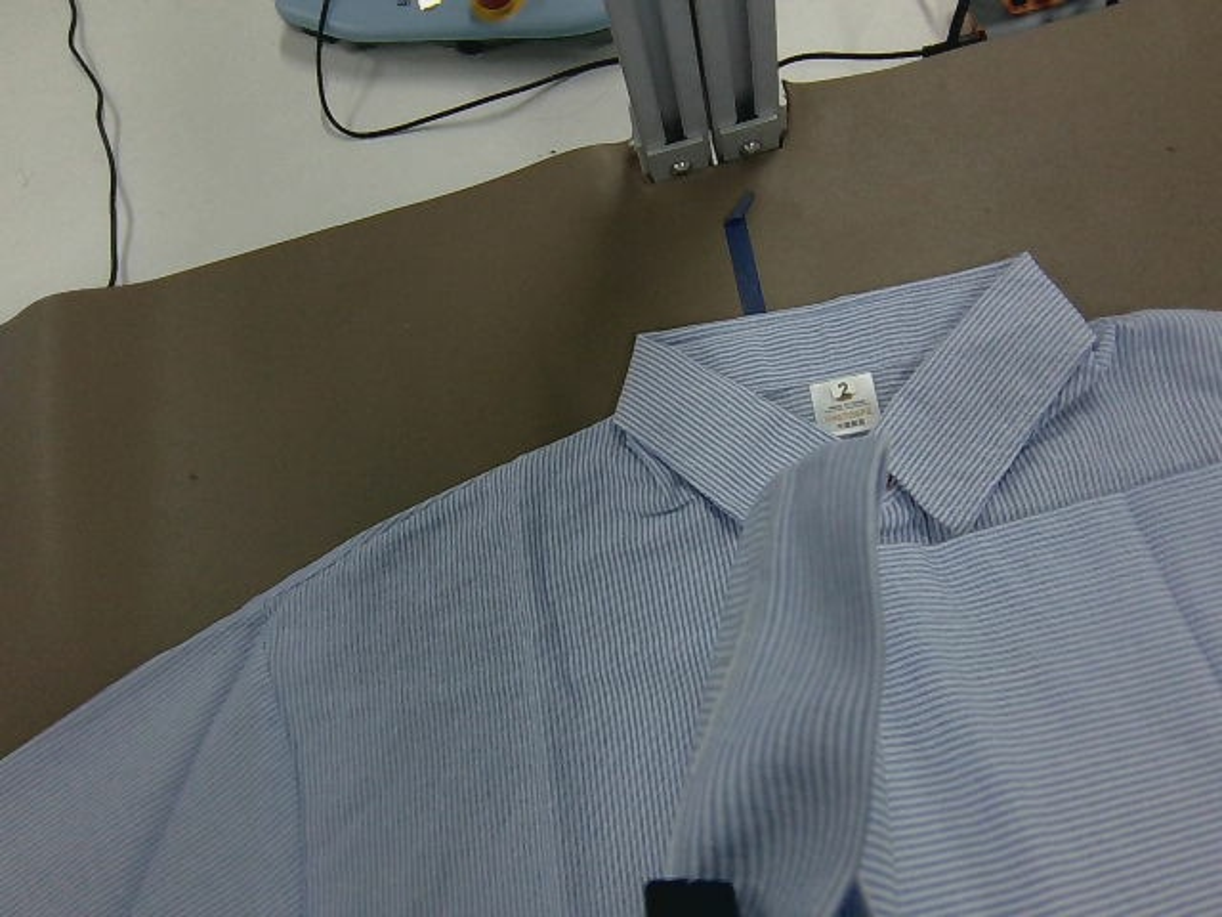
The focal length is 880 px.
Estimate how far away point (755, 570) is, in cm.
21.6
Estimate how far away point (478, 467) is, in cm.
39.5
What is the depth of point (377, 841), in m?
0.355
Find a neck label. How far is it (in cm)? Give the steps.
Location: (846, 407)
Endpoints: (814, 413), (877, 399)
Size in the image = sqrt((877 - 814)^2 + (413 - 399)^2) = 65 px
Physical size: about 2.7 cm
Distance = focal length * physical size / size in the image = 880 * 2.7 / 65 = 36.6 cm
